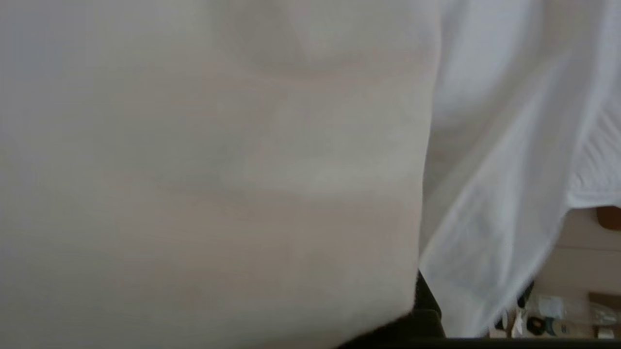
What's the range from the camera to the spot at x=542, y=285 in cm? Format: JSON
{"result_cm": 120.6}
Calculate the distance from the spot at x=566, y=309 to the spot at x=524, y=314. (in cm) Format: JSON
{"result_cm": 26.0}
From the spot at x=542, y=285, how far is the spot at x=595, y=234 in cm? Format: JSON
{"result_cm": 26.7}
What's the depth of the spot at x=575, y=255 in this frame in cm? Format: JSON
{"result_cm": 113.5}
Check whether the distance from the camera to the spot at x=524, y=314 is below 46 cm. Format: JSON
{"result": false}
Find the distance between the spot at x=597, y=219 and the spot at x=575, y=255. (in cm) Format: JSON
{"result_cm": 15.2}
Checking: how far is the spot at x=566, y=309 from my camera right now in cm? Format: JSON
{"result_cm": 115.9}
